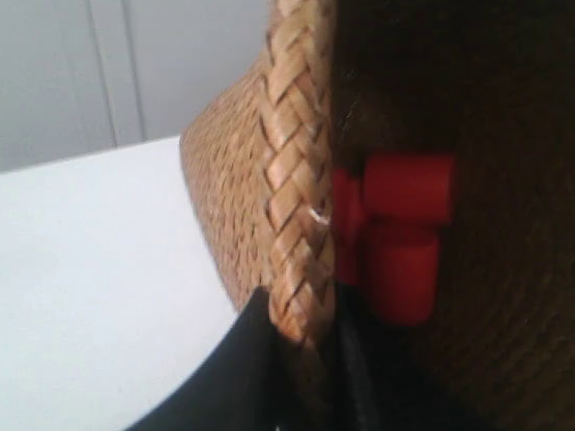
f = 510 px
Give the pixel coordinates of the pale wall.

(72,54)

